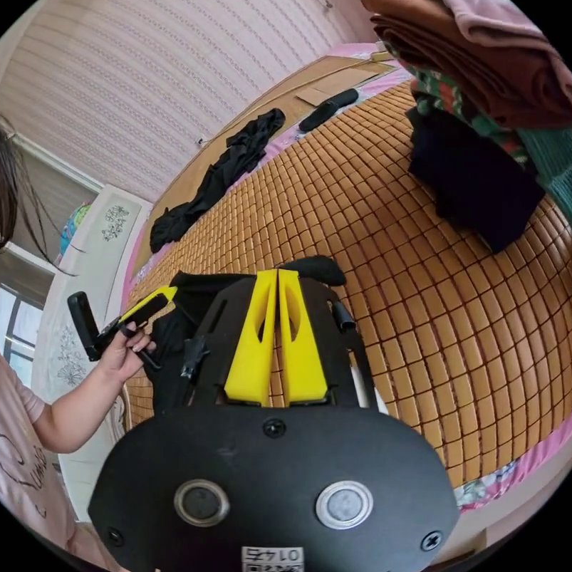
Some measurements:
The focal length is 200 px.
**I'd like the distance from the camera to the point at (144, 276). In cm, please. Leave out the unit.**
104.4

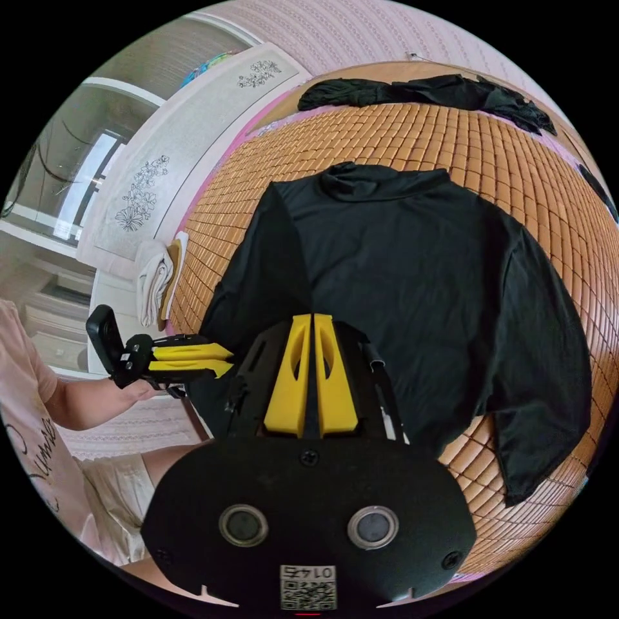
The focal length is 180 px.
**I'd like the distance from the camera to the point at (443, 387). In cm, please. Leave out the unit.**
15.2

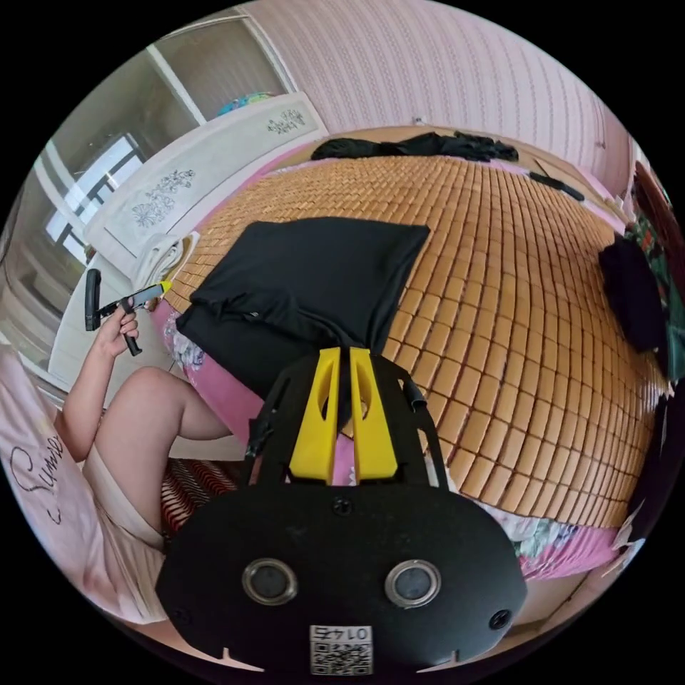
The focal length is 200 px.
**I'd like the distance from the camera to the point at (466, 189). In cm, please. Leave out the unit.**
35.3

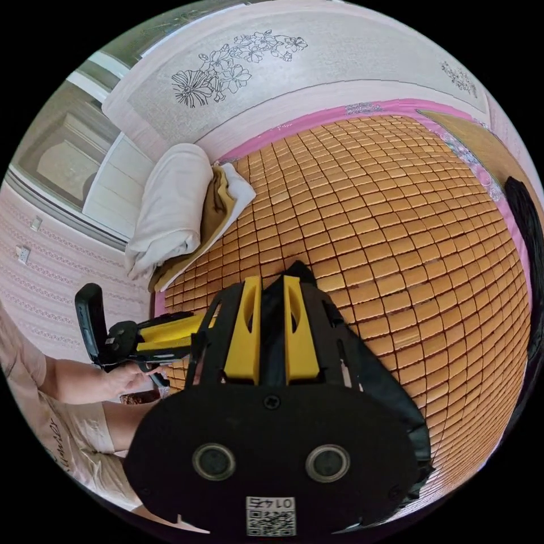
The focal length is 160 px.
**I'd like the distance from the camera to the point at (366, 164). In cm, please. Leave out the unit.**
25.3

